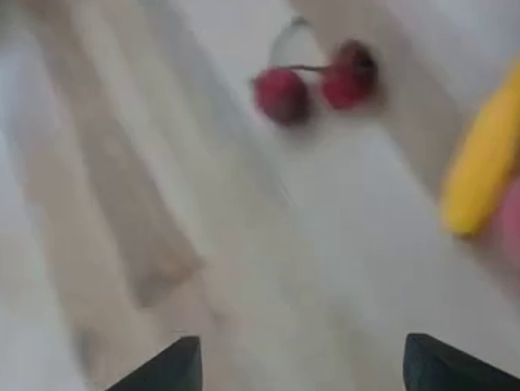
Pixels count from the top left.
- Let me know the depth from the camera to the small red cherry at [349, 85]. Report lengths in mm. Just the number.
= 187
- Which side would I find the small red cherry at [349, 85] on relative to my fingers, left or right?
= right
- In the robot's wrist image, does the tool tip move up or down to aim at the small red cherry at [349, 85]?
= up
